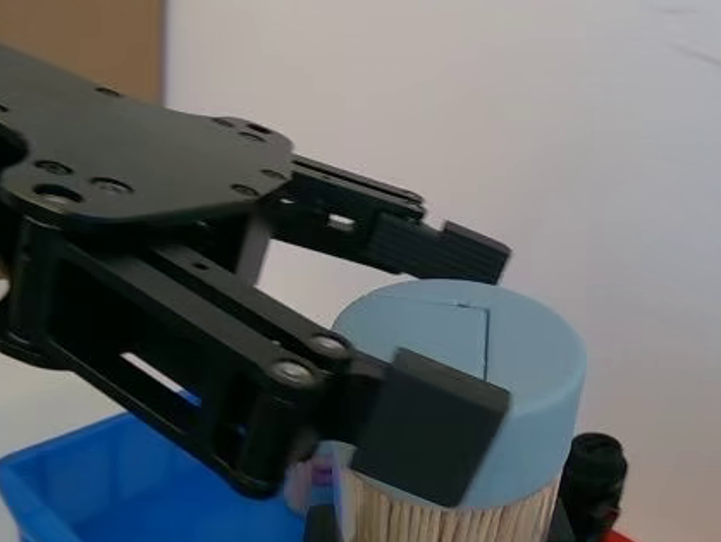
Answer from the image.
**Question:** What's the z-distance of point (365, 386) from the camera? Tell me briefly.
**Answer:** It's roughly 9.4 cm from the lens.

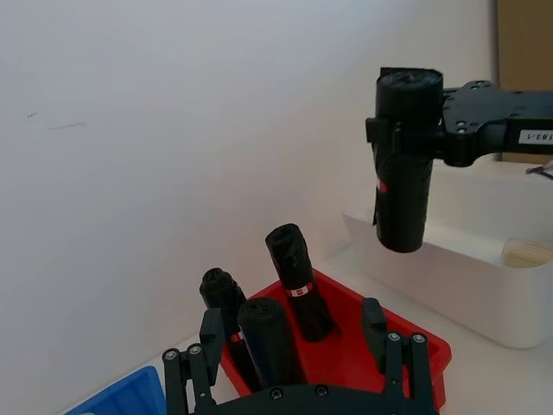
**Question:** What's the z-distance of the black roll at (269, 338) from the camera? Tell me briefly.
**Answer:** It's roughly 27.5 cm from the lens.

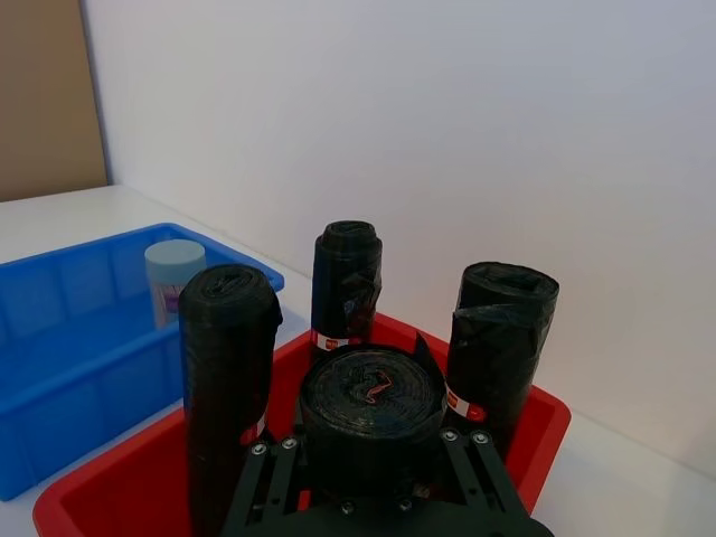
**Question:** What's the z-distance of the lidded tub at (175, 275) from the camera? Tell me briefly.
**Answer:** It's roughly 36.7 cm from the lens.

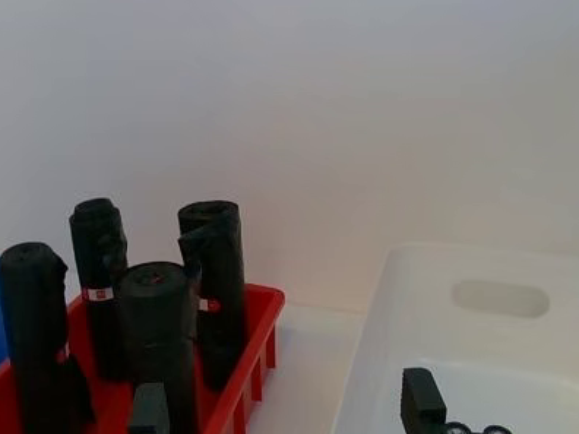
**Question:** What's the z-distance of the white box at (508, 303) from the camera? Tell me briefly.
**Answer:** It's roughly 49.1 cm from the lens.

